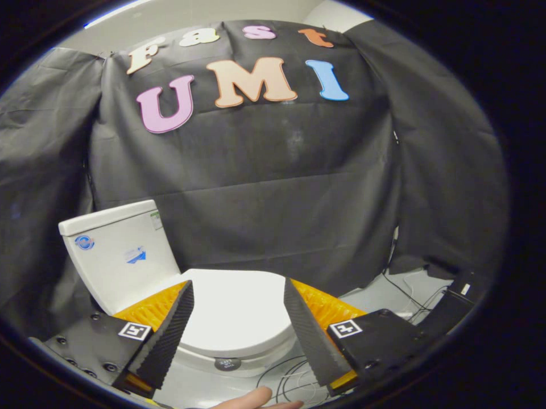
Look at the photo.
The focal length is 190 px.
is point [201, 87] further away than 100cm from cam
no
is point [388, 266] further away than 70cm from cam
yes
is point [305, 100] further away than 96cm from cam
no
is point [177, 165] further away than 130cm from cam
no
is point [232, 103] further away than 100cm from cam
no
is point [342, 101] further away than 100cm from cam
no
